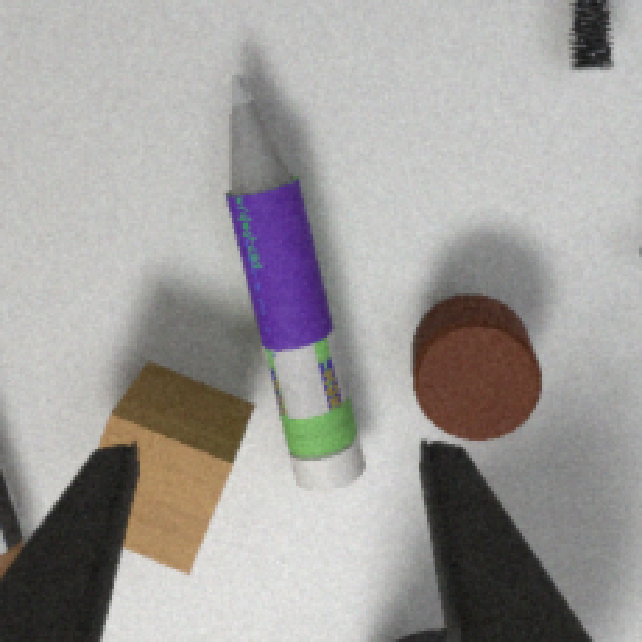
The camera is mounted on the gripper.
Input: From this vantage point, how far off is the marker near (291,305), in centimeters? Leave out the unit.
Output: 20.6
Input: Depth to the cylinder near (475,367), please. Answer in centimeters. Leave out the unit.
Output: 20.3
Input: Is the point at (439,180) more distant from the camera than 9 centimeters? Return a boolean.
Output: true
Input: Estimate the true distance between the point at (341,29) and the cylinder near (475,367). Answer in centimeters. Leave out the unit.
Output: 8.4
